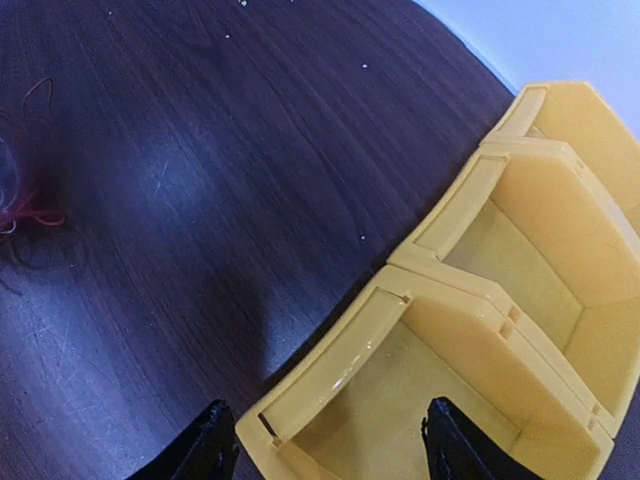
| additional distance the surface at (284,159) beyond the surface at (371,385) | 3 centimetres. |
| more remote of the surface at (532,34) and the surface at (141,383) | The surface at (532,34). |
| distance between the surface at (371,385) and the surface at (421,440) | 5 centimetres. |
| true distance the surface at (532,34) to the surface at (570,372) | 31 centimetres. |
| distance from the surface at (268,325) to the surface at (141,383) | 9 centimetres. |
